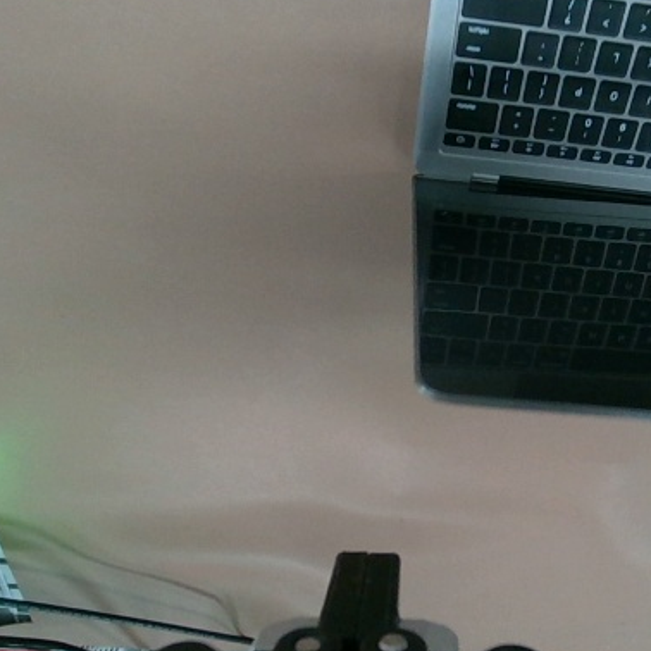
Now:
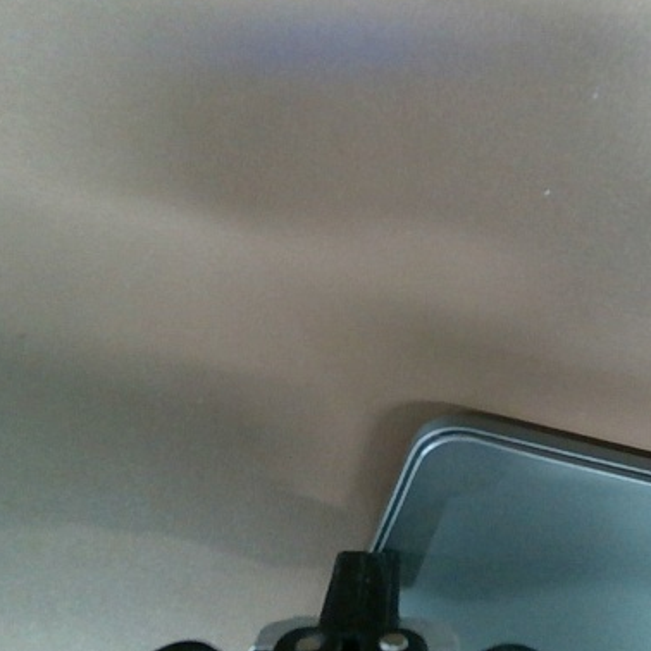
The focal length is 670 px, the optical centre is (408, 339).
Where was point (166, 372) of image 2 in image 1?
out of view
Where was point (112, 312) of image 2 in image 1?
out of view
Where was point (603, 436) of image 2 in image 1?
out of view
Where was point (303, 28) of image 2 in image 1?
out of view
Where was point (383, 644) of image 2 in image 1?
on the gripper
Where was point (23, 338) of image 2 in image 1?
out of view
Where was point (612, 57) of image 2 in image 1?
out of view
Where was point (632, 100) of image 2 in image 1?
out of view
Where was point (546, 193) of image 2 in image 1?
out of view
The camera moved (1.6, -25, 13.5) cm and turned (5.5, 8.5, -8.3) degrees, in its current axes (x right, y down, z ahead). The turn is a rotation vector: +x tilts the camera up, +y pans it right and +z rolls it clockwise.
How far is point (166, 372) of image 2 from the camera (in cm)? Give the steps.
In image 1: out of view, so can't triangulate
Depth: about 13.9 cm
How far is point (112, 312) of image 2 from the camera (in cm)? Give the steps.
In image 1: out of view, so can't triangulate
Depth: about 13.1 cm
